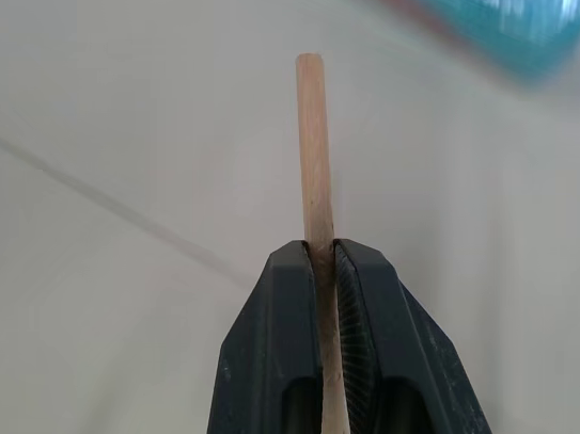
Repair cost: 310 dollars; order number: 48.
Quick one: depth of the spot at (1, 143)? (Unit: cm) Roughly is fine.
21 centimetres
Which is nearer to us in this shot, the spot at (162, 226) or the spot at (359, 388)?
the spot at (359, 388)
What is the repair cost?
310 dollars
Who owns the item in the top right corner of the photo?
Can't tell from the photo
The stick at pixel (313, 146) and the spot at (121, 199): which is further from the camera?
the spot at (121, 199)
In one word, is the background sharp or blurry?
Blurry
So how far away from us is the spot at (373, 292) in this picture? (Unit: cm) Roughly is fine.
7 centimetres
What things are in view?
A light wooden stick, dark gripper jaws, a teal object, a pale surface
